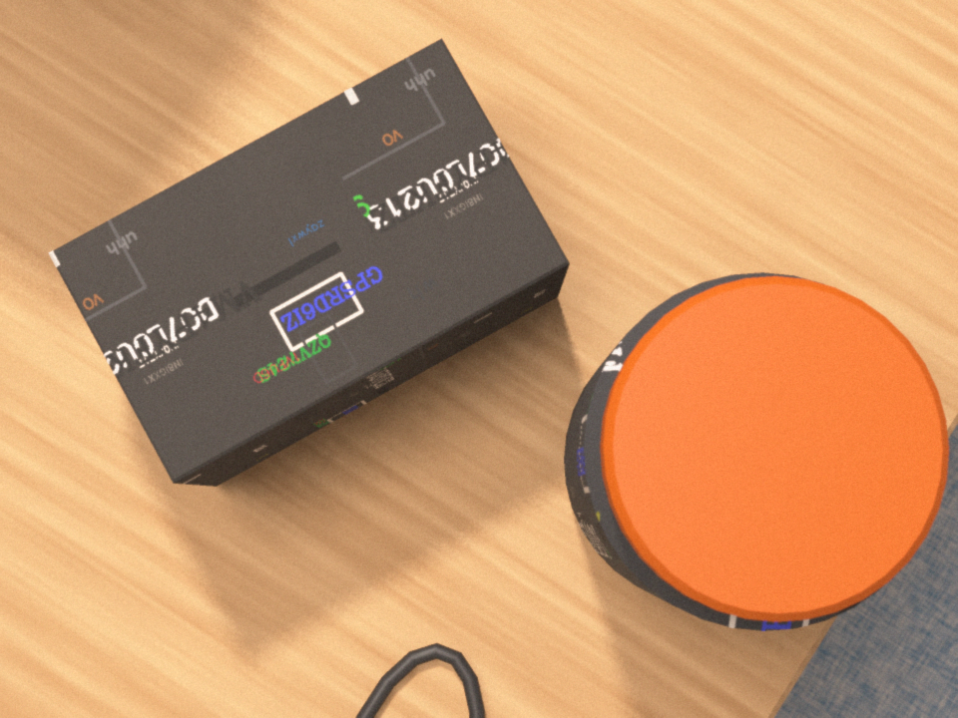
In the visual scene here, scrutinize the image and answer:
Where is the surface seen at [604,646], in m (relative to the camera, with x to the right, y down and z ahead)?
(0.037, 0.084, 0.500)

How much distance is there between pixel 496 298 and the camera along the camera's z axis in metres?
0.437

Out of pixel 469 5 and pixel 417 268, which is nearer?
pixel 417 268

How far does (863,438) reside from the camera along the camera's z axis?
1.245 feet

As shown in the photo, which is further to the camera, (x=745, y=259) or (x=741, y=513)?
(x=745, y=259)

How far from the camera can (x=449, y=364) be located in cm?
50.8

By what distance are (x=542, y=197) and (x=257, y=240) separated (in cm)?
10.7

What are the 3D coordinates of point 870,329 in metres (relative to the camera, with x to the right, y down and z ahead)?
(0.087, -0.007, 0.381)

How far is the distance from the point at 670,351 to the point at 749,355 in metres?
0.018

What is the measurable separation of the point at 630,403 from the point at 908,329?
160mm

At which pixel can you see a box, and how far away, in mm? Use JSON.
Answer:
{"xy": [313, 269], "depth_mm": 437}

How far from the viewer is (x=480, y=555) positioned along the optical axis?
503 mm

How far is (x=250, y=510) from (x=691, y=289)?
16.7 centimetres

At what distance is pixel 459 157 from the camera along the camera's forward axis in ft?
1.443

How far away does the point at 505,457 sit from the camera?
0.505 metres

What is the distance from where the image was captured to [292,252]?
0.438 m

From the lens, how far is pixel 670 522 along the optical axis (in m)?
0.378

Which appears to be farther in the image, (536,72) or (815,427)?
(536,72)
